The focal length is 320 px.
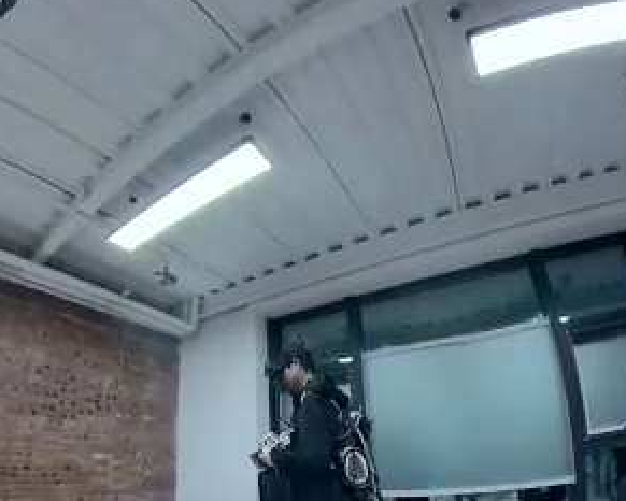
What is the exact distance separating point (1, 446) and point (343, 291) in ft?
11.04

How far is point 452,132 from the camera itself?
6.994ft

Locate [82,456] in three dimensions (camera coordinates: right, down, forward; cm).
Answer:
(-202.0, 176.8, 201.5)

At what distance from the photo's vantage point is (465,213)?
110.27 inches

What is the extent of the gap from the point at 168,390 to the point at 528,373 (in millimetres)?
3601

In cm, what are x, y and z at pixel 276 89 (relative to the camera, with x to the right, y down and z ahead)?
(-16.6, -87.5, 177.2)

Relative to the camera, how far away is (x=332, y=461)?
1.32 meters

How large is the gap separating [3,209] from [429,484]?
419.6 cm

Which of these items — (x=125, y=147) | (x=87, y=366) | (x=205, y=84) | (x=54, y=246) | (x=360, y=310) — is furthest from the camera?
(x=360, y=310)

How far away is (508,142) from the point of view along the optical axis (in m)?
2.21

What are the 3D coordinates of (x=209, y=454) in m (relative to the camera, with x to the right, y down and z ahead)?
(-1.024, 2.115, 2.822)

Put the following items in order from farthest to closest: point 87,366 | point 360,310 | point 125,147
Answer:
point 360,310 > point 87,366 > point 125,147

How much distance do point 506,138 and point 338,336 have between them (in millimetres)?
2210

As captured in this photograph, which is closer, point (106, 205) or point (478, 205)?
point (106, 205)

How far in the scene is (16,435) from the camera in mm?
1597

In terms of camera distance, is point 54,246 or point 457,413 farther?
point 457,413

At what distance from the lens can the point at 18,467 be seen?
1481 millimetres

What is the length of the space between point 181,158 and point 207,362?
2337 millimetres

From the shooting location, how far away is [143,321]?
308.1 centimetres

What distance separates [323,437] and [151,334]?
9.028 ft

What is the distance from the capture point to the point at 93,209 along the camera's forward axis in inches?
76.25

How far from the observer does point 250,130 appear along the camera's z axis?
6.431ft

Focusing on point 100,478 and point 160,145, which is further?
point 100,478
